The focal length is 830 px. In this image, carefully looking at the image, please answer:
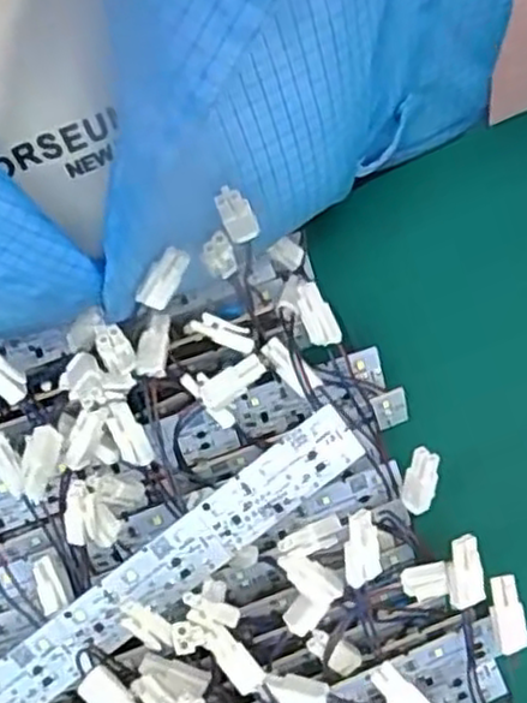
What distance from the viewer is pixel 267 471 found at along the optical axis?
1.006 feet

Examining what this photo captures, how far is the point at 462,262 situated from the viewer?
49.3 centimetres

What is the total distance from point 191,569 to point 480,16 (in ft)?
0.776

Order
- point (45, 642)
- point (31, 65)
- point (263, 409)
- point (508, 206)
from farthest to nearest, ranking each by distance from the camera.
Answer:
point (508, 206)
point (263, 409)
point (45, 642)
point (31, 65)

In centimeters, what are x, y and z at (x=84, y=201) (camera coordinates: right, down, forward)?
(-5.8, -4.8, 28.1)

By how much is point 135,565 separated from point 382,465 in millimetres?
106

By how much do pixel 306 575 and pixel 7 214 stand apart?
14.9cm

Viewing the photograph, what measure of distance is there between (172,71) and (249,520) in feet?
0.538

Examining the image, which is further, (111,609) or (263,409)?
(263,409)

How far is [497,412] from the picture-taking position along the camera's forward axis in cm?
48.0

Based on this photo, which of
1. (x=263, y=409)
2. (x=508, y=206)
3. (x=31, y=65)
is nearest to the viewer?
(x=31, y=65)

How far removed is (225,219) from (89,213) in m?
0.045

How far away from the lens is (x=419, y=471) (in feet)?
0.952

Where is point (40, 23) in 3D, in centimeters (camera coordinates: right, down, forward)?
(-5.8, -8.6, 23.3)

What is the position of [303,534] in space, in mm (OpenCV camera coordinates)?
(14, 63, 280)

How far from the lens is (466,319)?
1.620 ft

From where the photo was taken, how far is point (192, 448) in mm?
345

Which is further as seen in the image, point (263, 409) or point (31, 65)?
point (263, 409)

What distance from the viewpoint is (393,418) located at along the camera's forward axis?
13.82 inches

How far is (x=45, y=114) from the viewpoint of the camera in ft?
0.835

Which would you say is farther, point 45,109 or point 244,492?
point 244,492

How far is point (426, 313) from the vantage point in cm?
50.7
